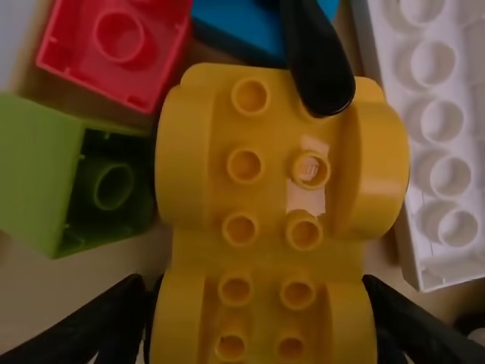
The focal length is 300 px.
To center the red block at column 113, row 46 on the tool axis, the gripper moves 1.5in left and 2.8in up.
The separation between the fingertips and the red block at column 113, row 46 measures 3.3in.
